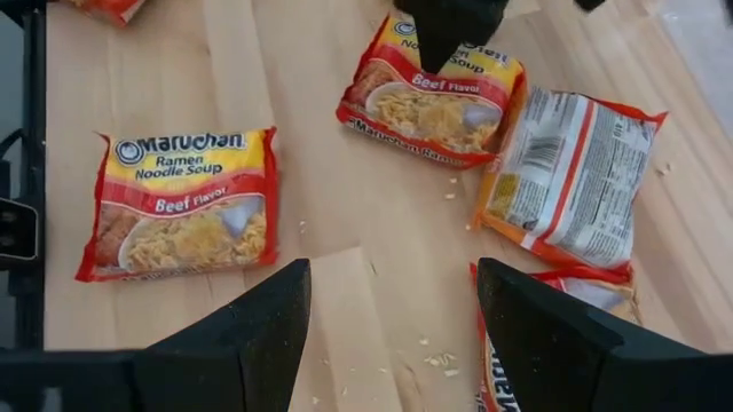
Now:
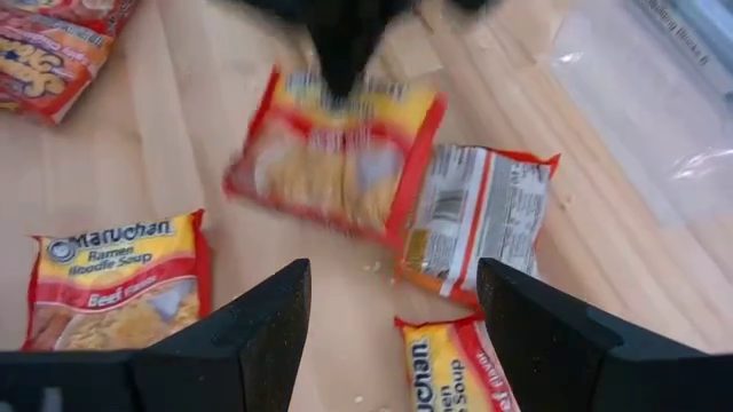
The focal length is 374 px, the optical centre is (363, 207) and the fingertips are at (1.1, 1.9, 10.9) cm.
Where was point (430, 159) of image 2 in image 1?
[523, 102]
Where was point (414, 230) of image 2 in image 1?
[501, 174]
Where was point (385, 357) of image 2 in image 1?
[454, 301]
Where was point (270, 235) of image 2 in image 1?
[344, 162]
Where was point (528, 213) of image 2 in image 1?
[630, 169]
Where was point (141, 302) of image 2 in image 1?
[209, 213]
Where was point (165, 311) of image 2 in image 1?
[233, 226]
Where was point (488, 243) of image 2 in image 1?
[583, 196]
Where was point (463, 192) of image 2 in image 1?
[559, 140]
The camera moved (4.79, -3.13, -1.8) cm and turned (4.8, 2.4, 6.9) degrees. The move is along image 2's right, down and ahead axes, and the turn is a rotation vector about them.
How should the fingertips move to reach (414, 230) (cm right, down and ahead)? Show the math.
Match in image 1: (501, 174)
Lens distortion: small
Without the rotation = (501, 174) rotated by (-4.8, -2.4, -6.9) degrees = (480, 191)
Parallax in x = 480 - 414 = 66 px
Pixels from centre = 480 - 363 = 117 px
Depth = (focal length · move right - pixels from centre · move ahead) / parallax = (374 · 4.79 - 117 · (-1.8)) / 66 = (1791.46 - (-210.6)) / 66 = 2002.06 / 66 = 30.3 cm
Right of the camera = (x - centre x) · depth / focal length = (414 - 363) · 30.3 / 374 = 4.1 cm
Down from the camera = (y - centre y) · depth / focal length = (230 - 207) · 30.3 / 374 = 1.9 cm
Offset = (right, down, depth) - fingertips = (4.1, 1.9, 30.3) - (1.1, 1.9, 10.9) = (3.0, 0.0, 19.4) cm
Between the fingers? no
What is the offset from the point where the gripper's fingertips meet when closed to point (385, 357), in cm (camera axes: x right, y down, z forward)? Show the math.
Match in image 1: (454, 301)
Lens distortion: small
Without the rotation = (454, 301) rotated by (-4.8, -2.4, -6.9) degrees = (452, 323)
Parallax in x = 452 - 385 = 67 px
Pixels from centre = 452 - 363 = 89 px
Depth = (focal length · move right - pixels from centre · move ahead) / parallax = (374 · 4.79 - 89 · (-1.8)) / 67 = (1791.46 - (-160.2)) / 67 = 1951.66 / 67 = 29.1 cm
Right of the camera = (x - centre x) · depth / focal length = (385 - 363) · 29.1 / 374 = 1.7 cm
Down from the camera = (y - centre y) · depth / focal length = (357 - 207) · 29.1 / 374 = 11.7 cm
Offset = (right, down, depth) - fingertips = (1.7, 11.7, 29.1) - (1.1, 1.9, 10.9) = (0.6, 9.8, 18.2) cm
Between the fingers? no
